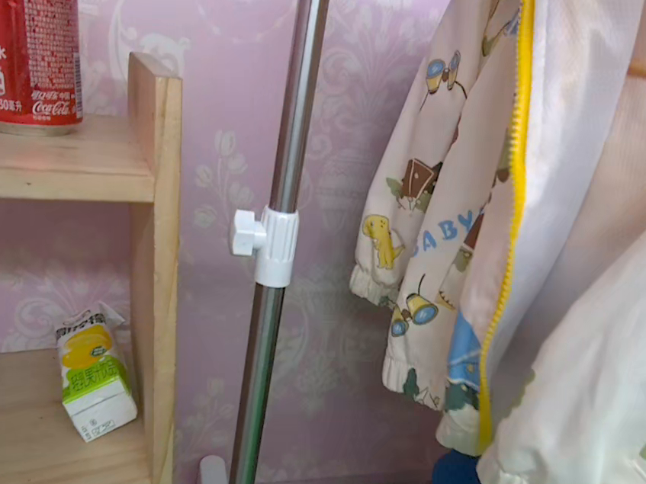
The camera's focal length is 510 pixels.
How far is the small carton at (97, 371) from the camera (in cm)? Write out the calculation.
Real span ≈ 4.9 cm
Edge pixels: (62, 377), (125, 367)
Span in pixels = sqrt((125 - 62)^2 + (377 - 367)^2) = 64 px
Distance = focal length * real span / span in pixels = 510 * 4.9 / 64 = 39.0 cm
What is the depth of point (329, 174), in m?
0.573
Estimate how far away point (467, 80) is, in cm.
38.0
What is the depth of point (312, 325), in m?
0.645
